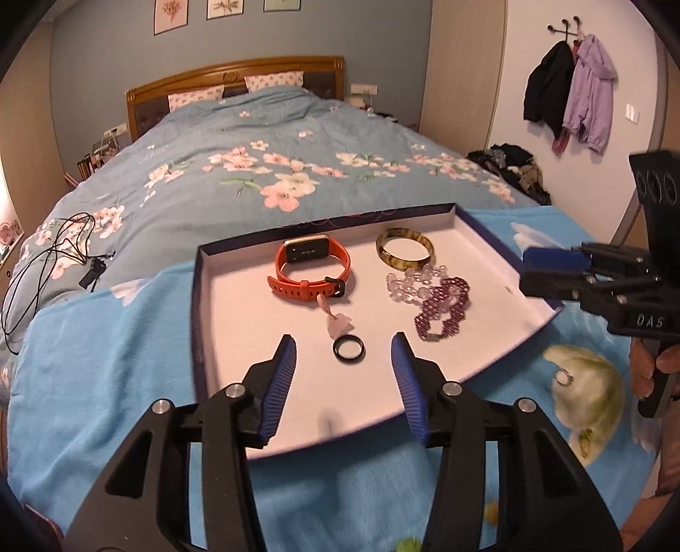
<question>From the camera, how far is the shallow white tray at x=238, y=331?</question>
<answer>I'd estimate 18.6 cm.</answer>
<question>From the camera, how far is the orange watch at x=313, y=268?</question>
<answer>I'd estimate 24.1 cm.</answer>
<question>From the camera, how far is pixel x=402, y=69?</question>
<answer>I'd estimate 182.3 cm.</answer>
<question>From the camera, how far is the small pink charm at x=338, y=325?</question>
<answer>I'd estimate 19.1 cm.</answer>
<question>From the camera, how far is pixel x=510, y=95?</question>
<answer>I'd estimate 121.3 cm.</answer>
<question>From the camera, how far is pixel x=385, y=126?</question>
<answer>I'd estimate 108.2 cm.</answer>
